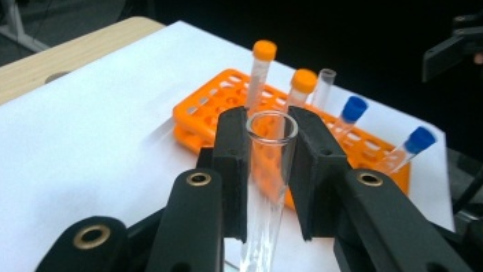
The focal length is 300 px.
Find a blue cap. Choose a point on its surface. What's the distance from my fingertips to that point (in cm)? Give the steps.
Where the fingertips would meet: pixel (264, 132), depth ~ 11.4 cm
Blue cap: pixel (421, 139), depth ~ 22.7 cm
Ahead = object depth - fingertip depth = 22.7 - 11.4 = 11.3 cm
Right of the fingertips ~ 13.1 cm
Down from the fingertips ~ 1.3 cm
Distance = sqrt(ahead**2 + right**2 + down**2) = sqrt(11.3**2 + 13.1**2 + 1.3**2) = 17.3 cm
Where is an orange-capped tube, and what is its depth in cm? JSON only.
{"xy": [264, 47], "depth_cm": 27.7}
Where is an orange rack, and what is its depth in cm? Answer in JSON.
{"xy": [221, 95], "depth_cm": 35.1}
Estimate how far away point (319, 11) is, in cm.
110.0
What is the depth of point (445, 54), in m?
0.240
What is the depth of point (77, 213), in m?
0.254
